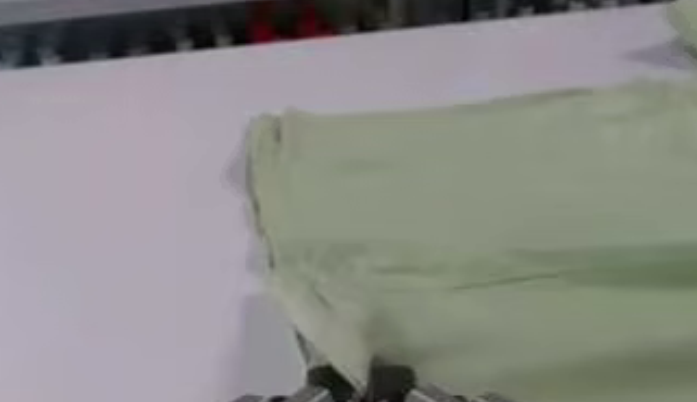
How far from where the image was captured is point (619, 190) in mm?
399

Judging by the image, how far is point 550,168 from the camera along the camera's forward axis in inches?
16.43

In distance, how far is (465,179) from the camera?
1.342 feet

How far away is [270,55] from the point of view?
0.587 meters

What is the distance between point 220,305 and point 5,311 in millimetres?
100

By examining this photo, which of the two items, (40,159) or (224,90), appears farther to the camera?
(224,90)

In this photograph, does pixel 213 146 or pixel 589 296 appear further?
pixel 213 146

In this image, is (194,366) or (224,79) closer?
(194,366)

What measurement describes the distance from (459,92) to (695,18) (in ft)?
0.760

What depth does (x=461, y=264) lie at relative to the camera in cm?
33.5

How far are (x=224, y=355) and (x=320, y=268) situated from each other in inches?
2.31

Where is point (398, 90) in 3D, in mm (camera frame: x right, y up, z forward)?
(36, 80, 522)

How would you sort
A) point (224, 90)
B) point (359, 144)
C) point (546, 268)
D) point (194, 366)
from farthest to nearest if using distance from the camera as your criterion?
1. point (224, 90)
2. point (359, 144)
3. point (546, 268)
4. point (194, 366)

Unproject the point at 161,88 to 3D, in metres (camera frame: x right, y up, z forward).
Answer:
(-0.142, 0.085, 0.536)

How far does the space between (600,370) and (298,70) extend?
35.7cm

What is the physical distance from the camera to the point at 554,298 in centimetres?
30.1

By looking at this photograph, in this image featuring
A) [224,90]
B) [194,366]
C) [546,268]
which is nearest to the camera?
[194,366]

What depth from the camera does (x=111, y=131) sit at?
477 millimetres

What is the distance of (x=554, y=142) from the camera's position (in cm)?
43.9

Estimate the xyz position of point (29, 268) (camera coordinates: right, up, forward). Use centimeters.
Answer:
(-16.0, -3.4, 35.1)

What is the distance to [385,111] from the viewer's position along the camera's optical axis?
0.472 m

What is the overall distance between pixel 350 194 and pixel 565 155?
0.133m

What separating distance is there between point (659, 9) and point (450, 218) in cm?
40.8
